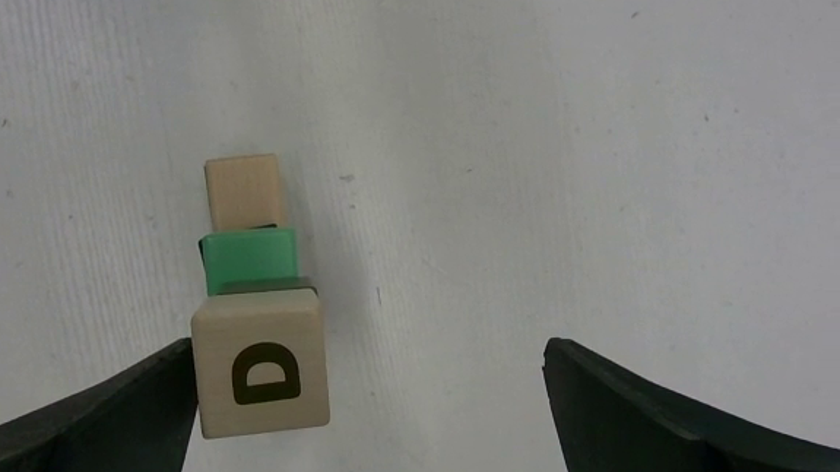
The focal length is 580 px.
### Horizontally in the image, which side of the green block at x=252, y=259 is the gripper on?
right

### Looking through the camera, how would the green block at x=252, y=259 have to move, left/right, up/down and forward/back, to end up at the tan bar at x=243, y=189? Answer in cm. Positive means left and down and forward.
+1.6, -3.0, +5.2

